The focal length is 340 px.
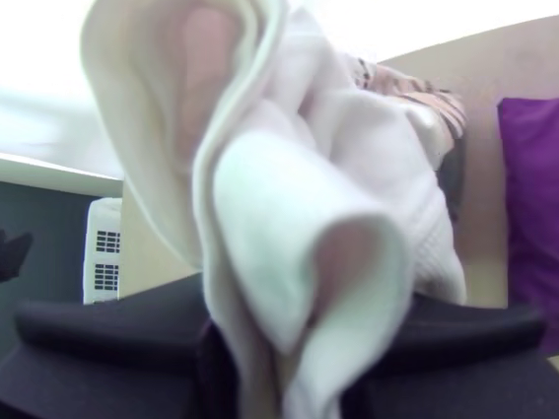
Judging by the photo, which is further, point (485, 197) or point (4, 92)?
point (4, 92)

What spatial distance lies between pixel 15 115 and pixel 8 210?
1009mm

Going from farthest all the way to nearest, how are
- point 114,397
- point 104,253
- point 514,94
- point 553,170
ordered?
point 104,253
point 514,94
point 553,170
point 114,397

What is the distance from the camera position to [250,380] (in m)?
0.066

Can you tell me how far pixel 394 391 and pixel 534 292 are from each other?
237mm

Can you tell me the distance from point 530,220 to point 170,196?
243mm

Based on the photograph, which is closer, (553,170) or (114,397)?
(114,397)

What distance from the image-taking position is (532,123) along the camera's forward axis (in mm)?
205

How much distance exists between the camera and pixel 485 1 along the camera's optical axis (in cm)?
26.2

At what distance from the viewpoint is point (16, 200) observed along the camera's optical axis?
1313mm

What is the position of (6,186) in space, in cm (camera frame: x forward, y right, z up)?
(127.4, -135.2, 7.1)

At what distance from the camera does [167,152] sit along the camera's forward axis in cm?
8.4

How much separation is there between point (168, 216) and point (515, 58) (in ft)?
1.089

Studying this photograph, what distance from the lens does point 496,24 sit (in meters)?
0.255

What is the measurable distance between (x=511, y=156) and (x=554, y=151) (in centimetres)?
3.9

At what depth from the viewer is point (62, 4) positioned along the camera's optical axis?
0.305m

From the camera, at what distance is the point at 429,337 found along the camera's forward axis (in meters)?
0.039

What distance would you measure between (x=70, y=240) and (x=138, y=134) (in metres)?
1.794

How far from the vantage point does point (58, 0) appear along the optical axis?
0.970ft

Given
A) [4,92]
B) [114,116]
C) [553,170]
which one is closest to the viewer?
[114,116]

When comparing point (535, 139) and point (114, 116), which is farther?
point (535, 139)

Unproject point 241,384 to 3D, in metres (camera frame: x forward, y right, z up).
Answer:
(0.066, -0.008, -0.038)

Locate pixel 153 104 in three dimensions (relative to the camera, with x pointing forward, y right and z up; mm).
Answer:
(81, -33, 27)
